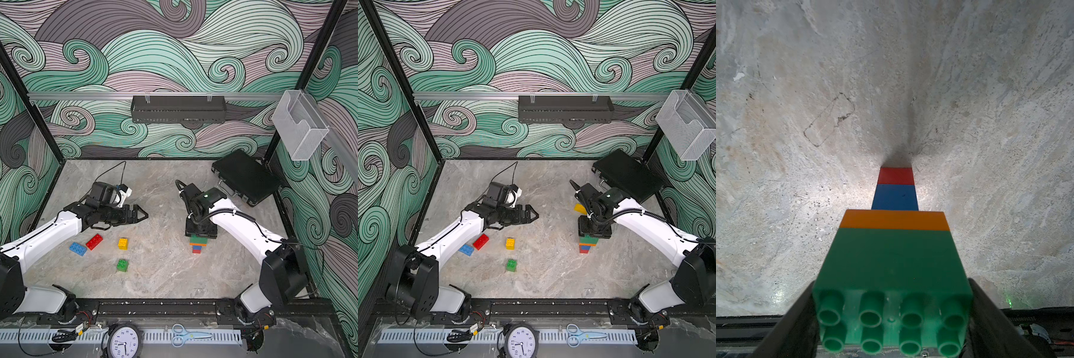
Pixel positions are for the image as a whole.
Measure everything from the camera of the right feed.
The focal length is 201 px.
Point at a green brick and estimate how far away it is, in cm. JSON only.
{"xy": [894, 263], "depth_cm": 8.7}
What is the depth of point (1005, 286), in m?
0.256
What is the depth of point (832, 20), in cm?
16.0
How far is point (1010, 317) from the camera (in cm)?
26.8
